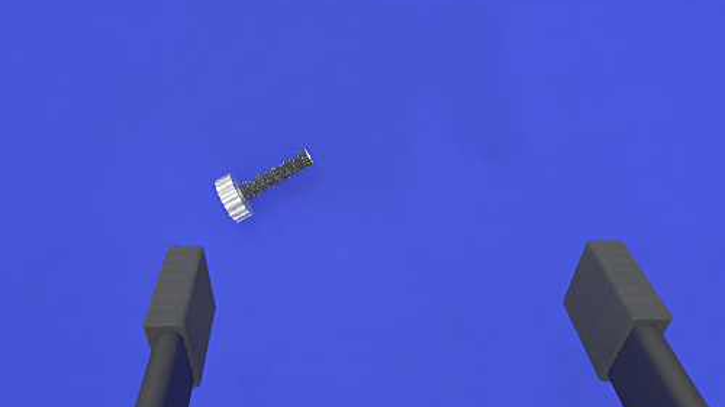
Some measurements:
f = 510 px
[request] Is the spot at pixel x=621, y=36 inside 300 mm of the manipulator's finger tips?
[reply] Yes.
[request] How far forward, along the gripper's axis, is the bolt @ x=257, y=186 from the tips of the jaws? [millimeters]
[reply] 40 mm.
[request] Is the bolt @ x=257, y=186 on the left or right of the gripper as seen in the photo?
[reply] Left.
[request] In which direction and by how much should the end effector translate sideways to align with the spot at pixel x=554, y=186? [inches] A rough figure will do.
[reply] Right 2 in.
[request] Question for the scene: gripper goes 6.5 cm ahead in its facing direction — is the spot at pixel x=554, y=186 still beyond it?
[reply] No.
